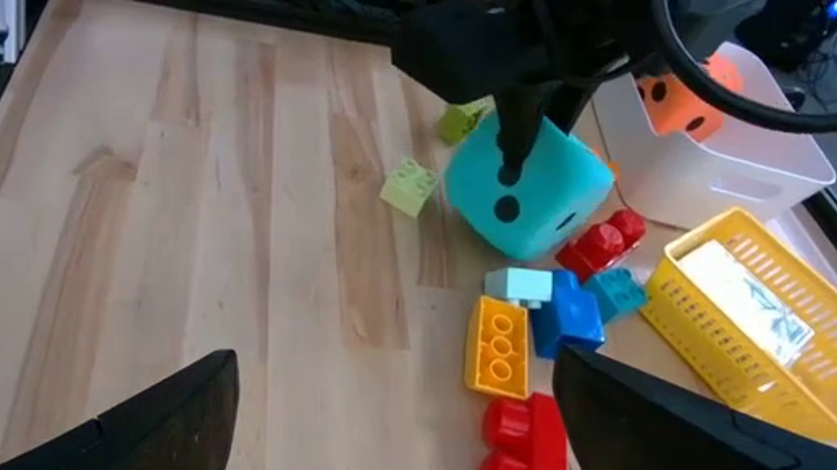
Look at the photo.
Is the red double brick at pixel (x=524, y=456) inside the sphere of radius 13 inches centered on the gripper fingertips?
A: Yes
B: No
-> A: Yes
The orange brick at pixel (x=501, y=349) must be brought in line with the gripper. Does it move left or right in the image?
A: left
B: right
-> A: left
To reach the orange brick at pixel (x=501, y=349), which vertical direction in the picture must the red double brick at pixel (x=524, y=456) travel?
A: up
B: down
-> A: up
